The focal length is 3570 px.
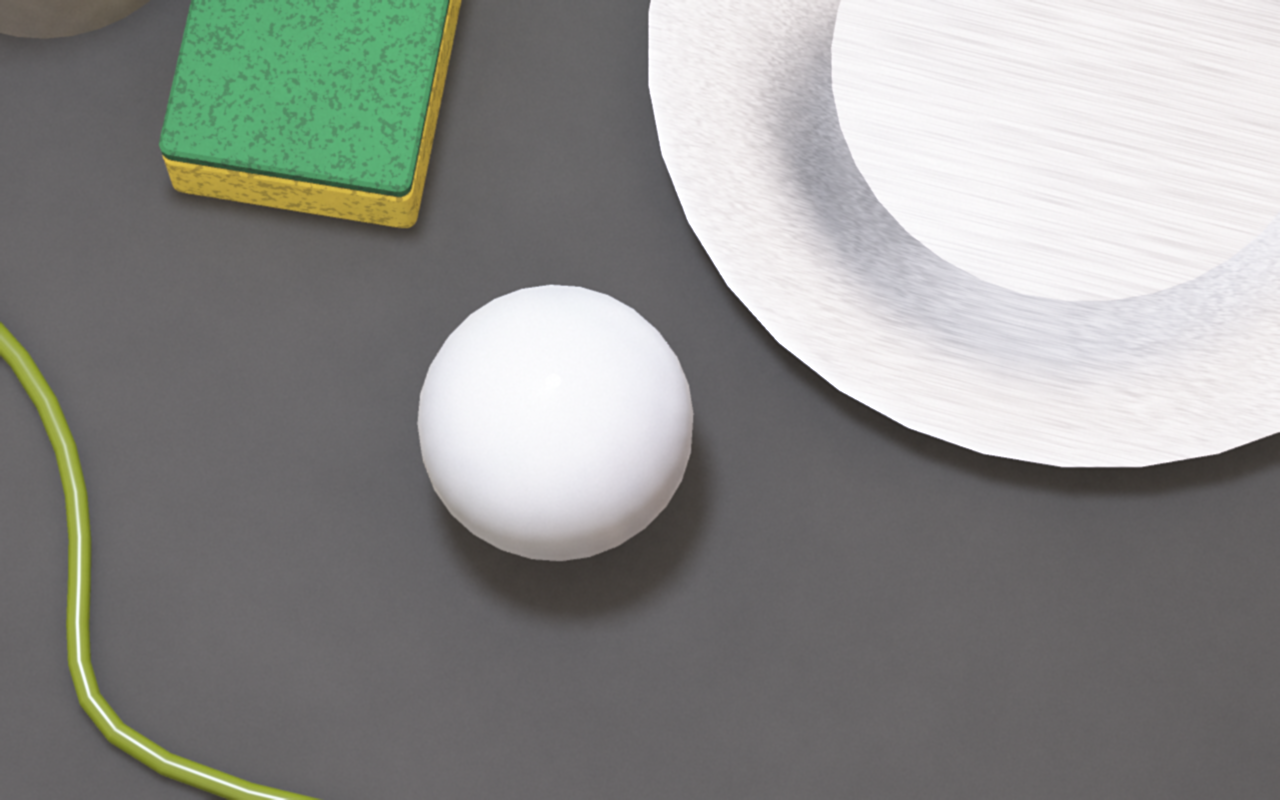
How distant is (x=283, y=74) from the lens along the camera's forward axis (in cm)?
89.7

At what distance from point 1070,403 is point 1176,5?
0.383 feet

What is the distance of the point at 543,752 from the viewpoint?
2.869 feet

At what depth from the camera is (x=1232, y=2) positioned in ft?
3.053

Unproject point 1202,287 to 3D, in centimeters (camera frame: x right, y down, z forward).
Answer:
(14.3, -2.9, 90.6)

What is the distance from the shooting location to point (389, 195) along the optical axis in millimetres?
892

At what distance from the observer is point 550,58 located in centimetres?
93.0

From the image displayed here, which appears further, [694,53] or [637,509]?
[694,53]

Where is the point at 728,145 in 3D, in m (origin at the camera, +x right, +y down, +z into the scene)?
(0.023, -0.065, 0.908)

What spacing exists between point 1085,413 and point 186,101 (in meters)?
0.238

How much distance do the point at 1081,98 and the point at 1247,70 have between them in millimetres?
44

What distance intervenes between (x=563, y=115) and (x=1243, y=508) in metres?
0.201

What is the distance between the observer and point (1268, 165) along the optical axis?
36.10 inches

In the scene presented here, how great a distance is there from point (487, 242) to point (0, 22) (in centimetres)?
13.9

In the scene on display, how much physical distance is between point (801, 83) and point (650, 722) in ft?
0.561

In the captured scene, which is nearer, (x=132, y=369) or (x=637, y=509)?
(x=637, y=509)

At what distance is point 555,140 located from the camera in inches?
36.33

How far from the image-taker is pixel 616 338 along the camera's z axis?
0.843m

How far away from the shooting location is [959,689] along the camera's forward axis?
34.63 inches

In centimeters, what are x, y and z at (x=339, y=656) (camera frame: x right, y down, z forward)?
(-7.4, 6.3, 88.1)
